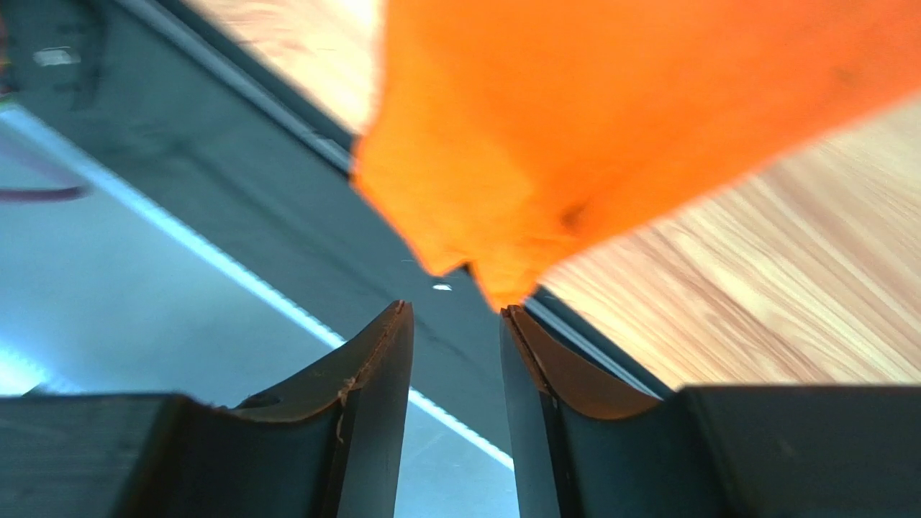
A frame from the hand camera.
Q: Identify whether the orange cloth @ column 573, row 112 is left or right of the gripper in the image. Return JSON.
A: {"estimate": "right"}
